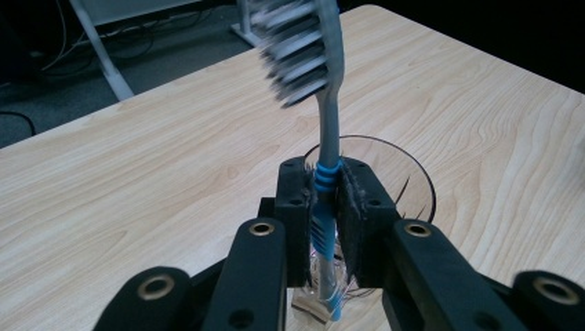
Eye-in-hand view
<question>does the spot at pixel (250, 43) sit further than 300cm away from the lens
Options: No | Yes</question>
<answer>No</answer>
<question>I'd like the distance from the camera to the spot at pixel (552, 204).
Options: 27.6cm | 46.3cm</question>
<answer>27.6cm</answer>
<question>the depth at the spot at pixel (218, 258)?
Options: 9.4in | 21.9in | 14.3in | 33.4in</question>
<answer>9.4in</answer>
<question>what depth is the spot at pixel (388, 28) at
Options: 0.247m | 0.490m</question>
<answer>0.490m</answer>
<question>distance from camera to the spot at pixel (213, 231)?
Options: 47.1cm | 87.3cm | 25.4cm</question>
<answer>25.4cm</answer>
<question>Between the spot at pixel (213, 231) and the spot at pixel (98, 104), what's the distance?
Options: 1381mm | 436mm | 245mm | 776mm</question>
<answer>1381mm</answer>
